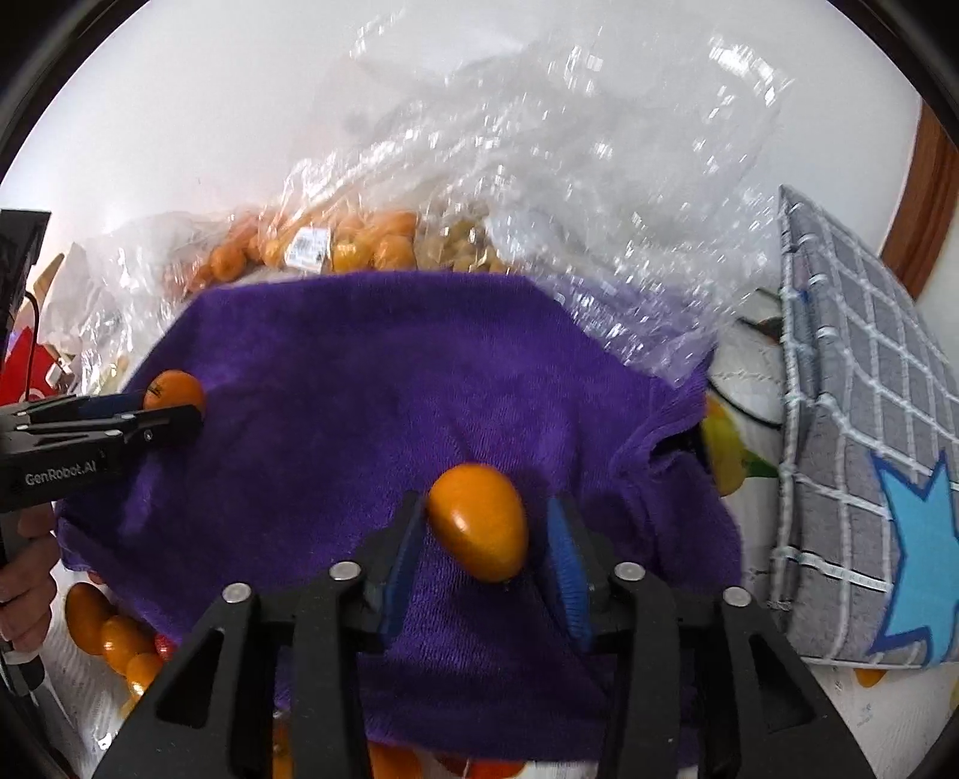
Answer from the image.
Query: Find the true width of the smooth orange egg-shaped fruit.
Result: 4.0 cm
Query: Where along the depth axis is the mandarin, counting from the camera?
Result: 15.1 cm
